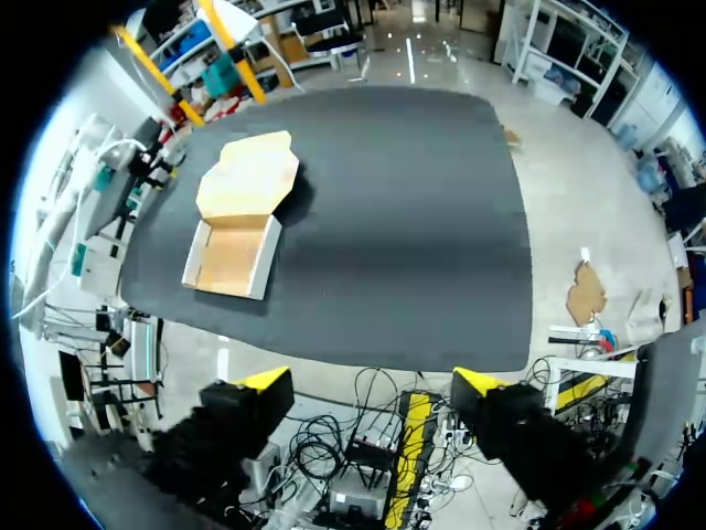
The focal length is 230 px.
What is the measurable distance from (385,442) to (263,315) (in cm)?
86.7

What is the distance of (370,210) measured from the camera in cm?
38.5

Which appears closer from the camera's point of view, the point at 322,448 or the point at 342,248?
the point at 342,248

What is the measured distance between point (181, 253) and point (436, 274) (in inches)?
22.54

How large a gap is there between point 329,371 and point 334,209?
2.852 ft

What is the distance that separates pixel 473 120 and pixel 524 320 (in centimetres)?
47.0

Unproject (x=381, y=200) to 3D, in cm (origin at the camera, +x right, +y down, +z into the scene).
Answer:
(2.1, -14.6, 38.8)

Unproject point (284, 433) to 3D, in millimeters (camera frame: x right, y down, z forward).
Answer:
(-419, 737, 910)

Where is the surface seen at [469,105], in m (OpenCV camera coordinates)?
(0.266, -0.473, 0.435)

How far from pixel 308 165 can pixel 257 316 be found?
1.042ft

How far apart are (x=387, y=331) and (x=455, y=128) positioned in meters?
0.465

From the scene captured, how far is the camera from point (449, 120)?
424 mm

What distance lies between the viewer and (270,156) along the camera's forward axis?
1.189 ft

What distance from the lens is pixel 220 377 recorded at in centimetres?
110.9

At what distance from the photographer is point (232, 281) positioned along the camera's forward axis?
1.259 feet

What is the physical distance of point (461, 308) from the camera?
1.094 feet

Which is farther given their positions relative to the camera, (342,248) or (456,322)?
(342,248)

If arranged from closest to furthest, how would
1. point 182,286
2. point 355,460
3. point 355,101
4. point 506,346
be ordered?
point 506,346 → point 182,286 → point 355,101 → point 355,460

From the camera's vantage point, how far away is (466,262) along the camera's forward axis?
34.8 cm

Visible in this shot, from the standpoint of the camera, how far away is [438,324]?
33.3 centimetres

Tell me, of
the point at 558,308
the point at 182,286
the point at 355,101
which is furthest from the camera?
the point at 558,308

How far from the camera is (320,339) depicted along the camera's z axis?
1.137ft

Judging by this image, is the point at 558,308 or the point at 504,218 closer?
the point at 504,218
